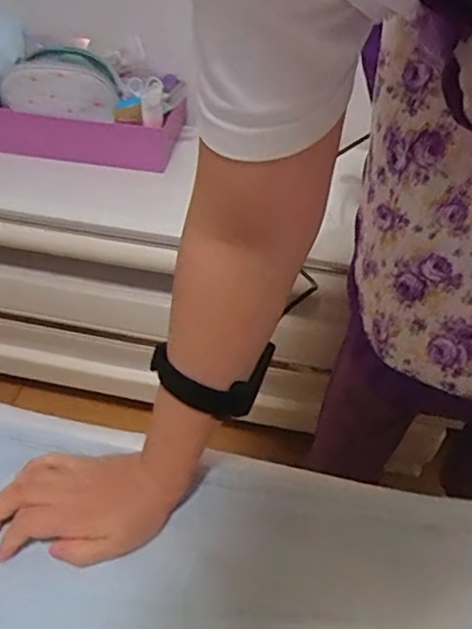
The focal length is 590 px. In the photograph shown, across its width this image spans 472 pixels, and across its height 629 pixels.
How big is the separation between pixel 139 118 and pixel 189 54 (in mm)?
229

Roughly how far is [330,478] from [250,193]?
0.289 metres

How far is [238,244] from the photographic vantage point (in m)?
0.370

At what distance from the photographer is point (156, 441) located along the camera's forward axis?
47.6 cm

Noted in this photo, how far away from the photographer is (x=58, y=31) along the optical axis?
109.1cm

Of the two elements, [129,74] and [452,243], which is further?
[129,74]

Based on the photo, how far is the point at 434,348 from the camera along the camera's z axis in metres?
0.602

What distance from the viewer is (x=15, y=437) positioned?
0.519 metres

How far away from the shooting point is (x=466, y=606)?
0.448 metres

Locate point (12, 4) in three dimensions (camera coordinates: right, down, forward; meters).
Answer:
(-0.385, -0.536, 0.981)

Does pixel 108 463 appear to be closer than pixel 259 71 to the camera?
No

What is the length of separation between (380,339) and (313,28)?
0.416m

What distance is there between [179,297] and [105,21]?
1039 mm

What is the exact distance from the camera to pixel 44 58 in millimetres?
879

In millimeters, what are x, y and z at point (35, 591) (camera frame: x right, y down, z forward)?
(-149, 205, 436)

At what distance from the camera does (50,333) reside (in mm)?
985

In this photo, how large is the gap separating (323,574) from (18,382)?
78.6 cm

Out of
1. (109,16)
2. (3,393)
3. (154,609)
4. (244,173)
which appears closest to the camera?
(244,173)

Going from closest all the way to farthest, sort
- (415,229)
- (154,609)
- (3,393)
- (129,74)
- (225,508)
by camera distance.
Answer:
(154,609)
(225,508)
(415,229)
(129,74)
(3,393)

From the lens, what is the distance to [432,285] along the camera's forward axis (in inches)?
22.79

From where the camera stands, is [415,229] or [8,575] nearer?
[8,575]

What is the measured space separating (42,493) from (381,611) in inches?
10.49

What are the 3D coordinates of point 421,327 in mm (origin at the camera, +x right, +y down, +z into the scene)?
(183, 13, 602)
